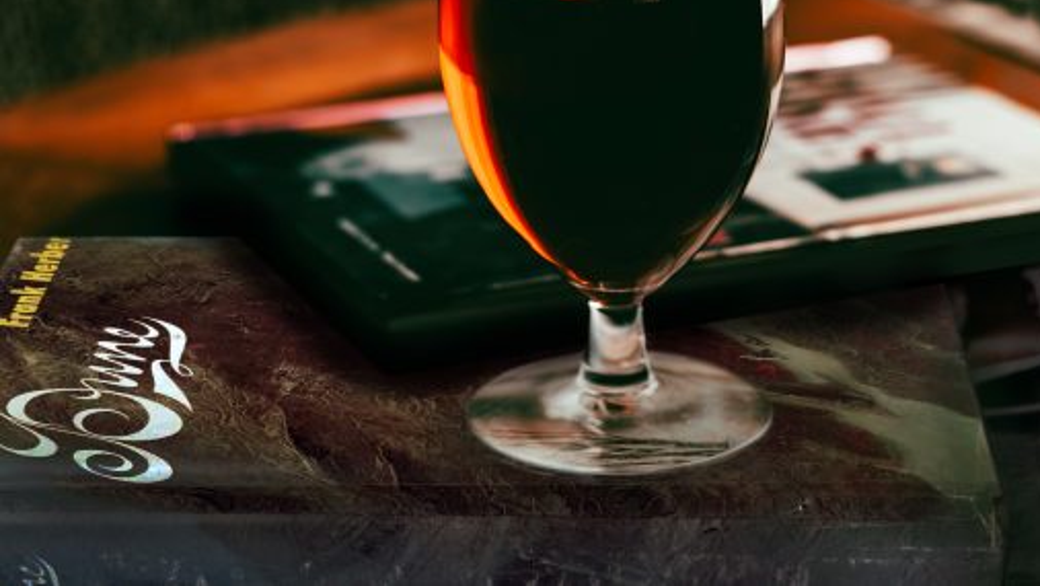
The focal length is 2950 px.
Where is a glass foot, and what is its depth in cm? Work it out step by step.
Pixel: (617, 418)
Edges: (469, 418), (771, 416)
Span in the image = sqrt((771 - 469)^2 + (418 - 416)^2) = 302 px
True span: about 6.5 cm
Depth = focal length * true span / span in the image = 2950 * 6.5 / 302 = 63.5 cm
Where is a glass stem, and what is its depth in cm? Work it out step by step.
Pixel: (615, 348)
Edges: (613, 305), (617, 391)
Span in the image = sqrt((617 - 613)^2 + (391 - 305)^2) = 86 px
True span: about 1.9 cm
Depth = focal length * true span / span in the image = 2950 * 1.9 / 86 = 65.2 cm
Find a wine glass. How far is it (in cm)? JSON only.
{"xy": [615, 130], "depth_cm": 59.9}
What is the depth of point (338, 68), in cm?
93.9
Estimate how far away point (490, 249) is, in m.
0.709
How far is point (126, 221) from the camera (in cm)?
78.7
